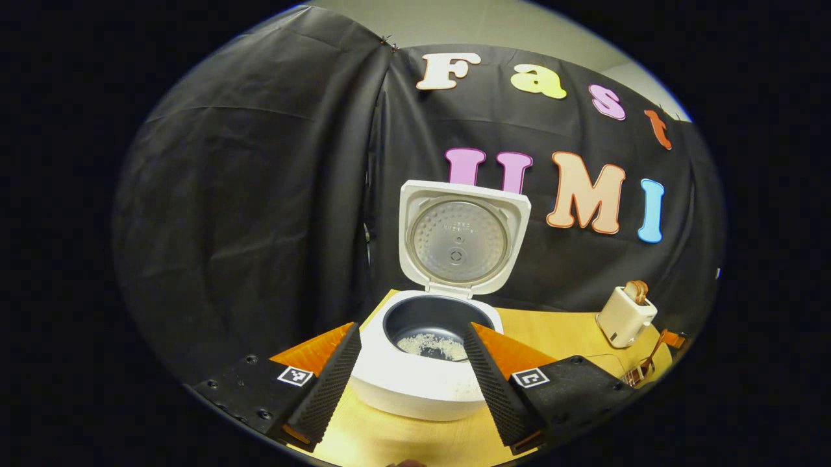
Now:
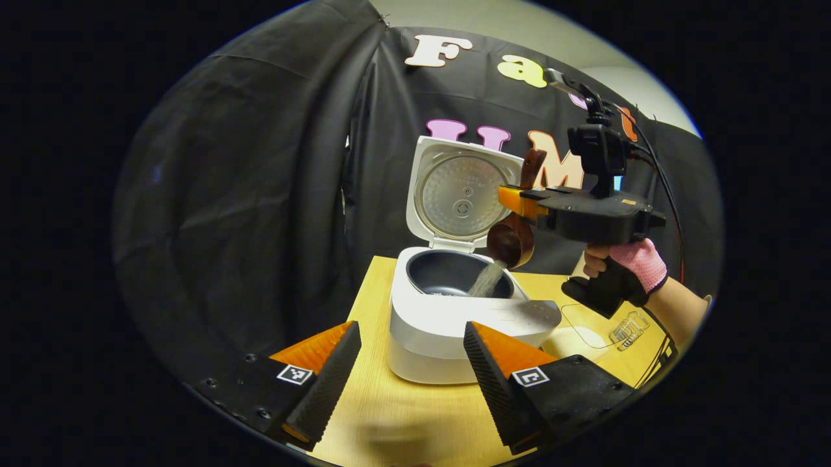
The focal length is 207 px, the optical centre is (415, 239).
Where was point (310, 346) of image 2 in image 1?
on the gripper
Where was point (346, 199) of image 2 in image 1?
[369, 233]
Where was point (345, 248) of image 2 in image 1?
[372, 280]
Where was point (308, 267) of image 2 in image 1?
[334, 297]
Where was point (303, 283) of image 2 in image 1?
[328, 312]
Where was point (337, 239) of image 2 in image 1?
[365, 270]
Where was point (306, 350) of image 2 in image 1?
on the gripper
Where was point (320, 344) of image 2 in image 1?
on the gripper
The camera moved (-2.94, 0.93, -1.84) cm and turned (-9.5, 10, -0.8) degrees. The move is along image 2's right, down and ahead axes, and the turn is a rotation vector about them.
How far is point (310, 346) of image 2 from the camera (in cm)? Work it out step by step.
Match in image 1: it moves with the camera, so can't triangulate
Estimated depth ≈ 9.2 cm
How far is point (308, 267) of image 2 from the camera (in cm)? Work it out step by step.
Match in image 1: (334, 297)
Lens distortion: too large to triangulate
Estimated depth ≈ 66.3 cm
